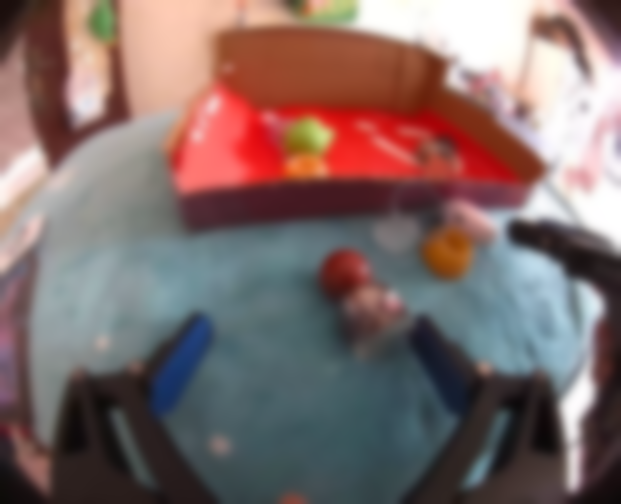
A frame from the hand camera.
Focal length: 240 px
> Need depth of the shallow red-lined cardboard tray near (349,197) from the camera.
5.7 inches.
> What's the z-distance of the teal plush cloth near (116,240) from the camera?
5.5 inches.
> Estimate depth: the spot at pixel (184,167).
4.9 inches.
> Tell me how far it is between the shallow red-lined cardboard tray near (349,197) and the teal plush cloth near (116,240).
6.8 inches.
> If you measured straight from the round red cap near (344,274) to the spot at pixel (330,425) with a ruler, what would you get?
2.7 inches.
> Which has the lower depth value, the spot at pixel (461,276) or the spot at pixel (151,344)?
The spot at pixel (151,344).
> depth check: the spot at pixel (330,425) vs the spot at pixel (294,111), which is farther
The spot at pixel (294,111).
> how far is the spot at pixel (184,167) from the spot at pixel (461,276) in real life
7.4 inches.
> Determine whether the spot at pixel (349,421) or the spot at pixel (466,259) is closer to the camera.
The spot at pixel (349,421).
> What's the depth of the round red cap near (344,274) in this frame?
4.3 inches.
